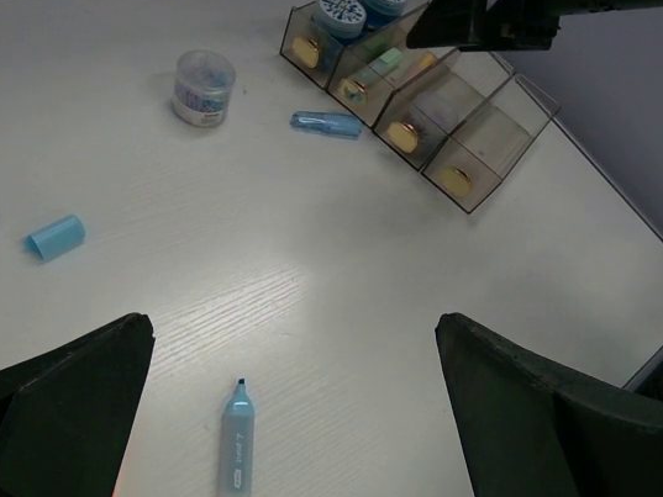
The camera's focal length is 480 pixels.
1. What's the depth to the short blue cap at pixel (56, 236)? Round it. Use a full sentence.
The estimated depth of the short blue cap at pixel (56, 236) from the camera is 38 cm.
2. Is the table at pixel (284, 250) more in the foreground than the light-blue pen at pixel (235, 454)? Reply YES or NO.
NO
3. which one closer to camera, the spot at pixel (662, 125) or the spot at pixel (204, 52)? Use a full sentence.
Of the spot at pixel (204, 52) and the spot at pixel (662, 125), the one nearer the lens is the spot at pixel (204, 52).
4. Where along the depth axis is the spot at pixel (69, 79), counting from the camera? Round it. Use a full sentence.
The spot at pixel (69, 79) appears at a camera distance of 48 cm.
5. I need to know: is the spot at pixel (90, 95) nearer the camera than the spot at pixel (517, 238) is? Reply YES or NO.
YES
